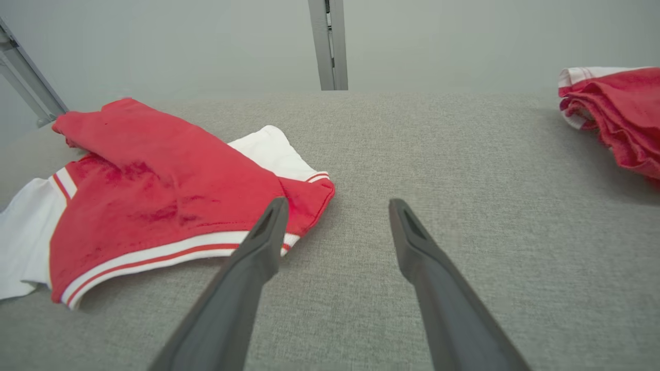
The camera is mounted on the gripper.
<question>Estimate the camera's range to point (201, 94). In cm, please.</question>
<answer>Somewhere near 76.3cm.</answer>
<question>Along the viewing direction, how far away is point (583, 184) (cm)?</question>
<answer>That's 18.8cm.</answer>
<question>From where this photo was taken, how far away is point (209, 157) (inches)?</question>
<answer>The depth is 7.9in.</answer>
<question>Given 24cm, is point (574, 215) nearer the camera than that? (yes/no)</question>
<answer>Yes.</answer>
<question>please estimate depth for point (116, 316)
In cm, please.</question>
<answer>15.7cm from the camera.</answer>
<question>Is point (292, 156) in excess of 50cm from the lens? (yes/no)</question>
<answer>No.</answer>
